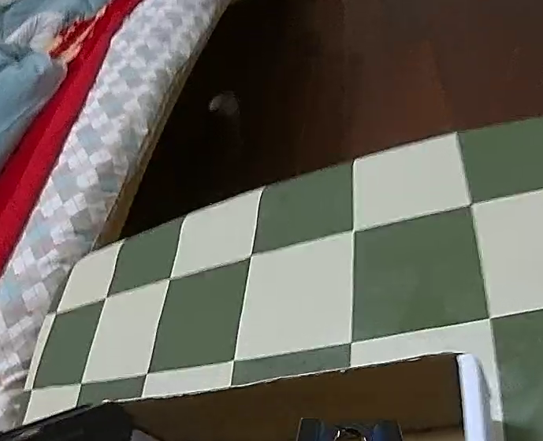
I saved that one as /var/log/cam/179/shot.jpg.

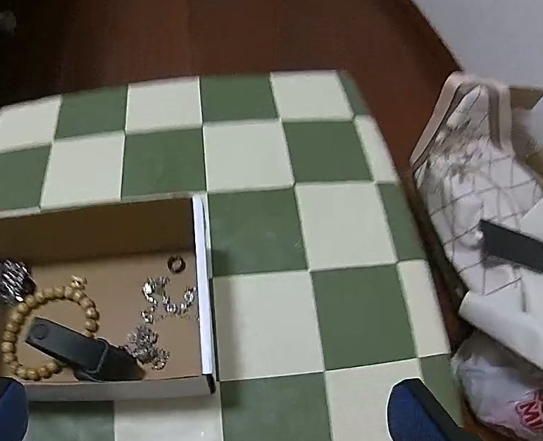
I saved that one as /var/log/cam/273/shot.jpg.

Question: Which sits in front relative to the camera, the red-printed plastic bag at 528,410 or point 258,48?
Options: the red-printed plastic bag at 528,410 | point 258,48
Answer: the red-printed plastic bag at 528,410

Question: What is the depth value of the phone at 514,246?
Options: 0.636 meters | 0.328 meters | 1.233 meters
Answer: 0.636 meters

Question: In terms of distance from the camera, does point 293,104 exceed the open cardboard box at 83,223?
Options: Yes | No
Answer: Yes

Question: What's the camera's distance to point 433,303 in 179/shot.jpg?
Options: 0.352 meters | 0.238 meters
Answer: 0.238 meters

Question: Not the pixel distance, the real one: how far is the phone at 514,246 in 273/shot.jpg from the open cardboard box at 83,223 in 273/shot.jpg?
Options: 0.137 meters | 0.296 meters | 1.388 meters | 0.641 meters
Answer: 0.641 meters

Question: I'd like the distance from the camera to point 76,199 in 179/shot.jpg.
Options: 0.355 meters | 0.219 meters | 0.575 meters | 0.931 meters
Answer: 0.575 meters

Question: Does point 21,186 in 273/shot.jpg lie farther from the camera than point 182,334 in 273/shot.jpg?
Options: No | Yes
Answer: Yes

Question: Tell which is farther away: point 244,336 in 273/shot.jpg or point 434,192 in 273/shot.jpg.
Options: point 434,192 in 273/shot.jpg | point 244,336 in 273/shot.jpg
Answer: point 434,192 in 273/shot.jpg

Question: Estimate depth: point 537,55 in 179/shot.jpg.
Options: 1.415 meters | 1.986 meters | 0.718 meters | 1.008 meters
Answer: 1.008 meters

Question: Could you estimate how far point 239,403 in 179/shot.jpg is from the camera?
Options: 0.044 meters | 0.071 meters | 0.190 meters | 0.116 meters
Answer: 0.190 meters

